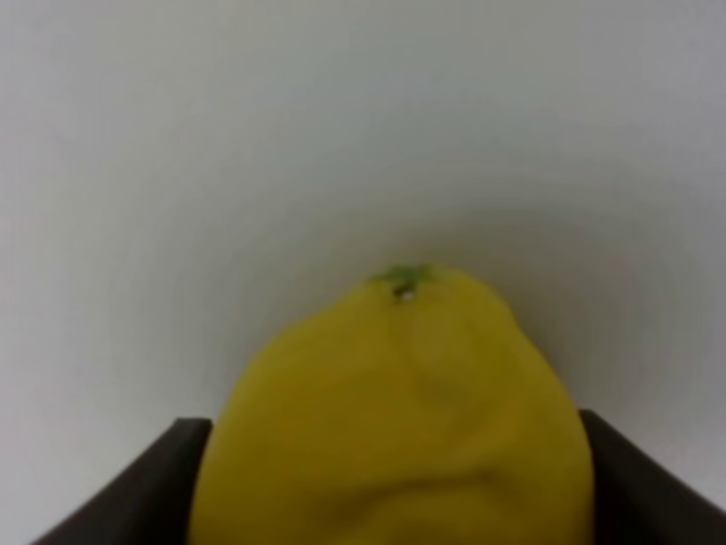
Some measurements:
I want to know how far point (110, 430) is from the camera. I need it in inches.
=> 4.4 inches.
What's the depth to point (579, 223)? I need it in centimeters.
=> 12.8 centimeters.
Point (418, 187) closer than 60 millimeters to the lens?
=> No.
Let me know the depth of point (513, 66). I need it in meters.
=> 0.119 meters.
